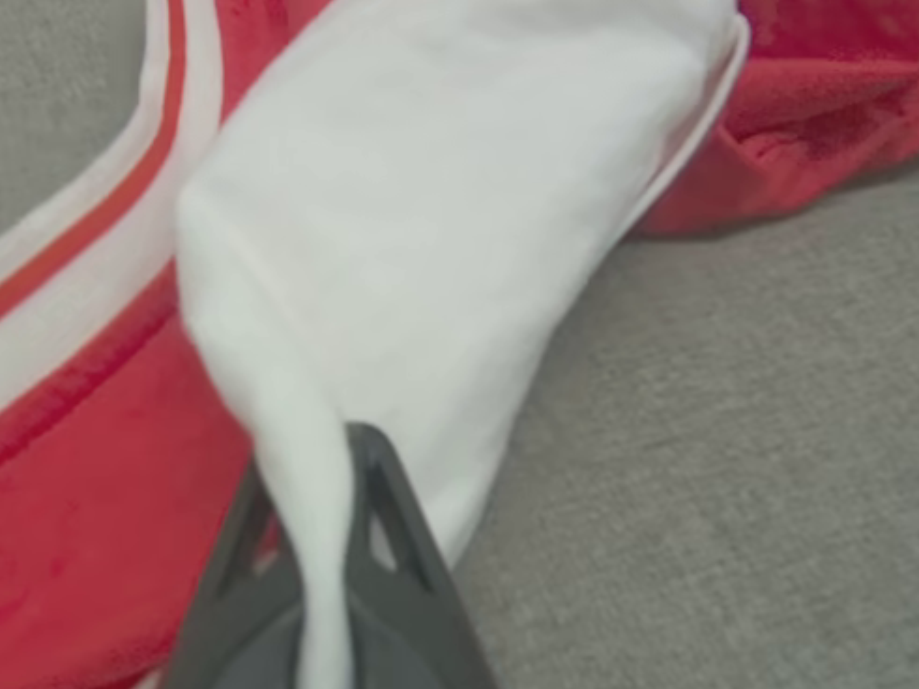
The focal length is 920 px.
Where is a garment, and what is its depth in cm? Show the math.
Pixel: (452, 145)
Opposite edges: (179, 235), (514, 417)
Size in the image = √((514 − 179)² + (417 − 235)²) = 381 px
Real size ≈ 4.7 cm
Distance = focal length × real size / size in the image = 920 × 4.7 / 381 = 11.3 cm
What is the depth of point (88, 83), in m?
0.192
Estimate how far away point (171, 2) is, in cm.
18.6
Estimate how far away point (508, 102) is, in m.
0.124
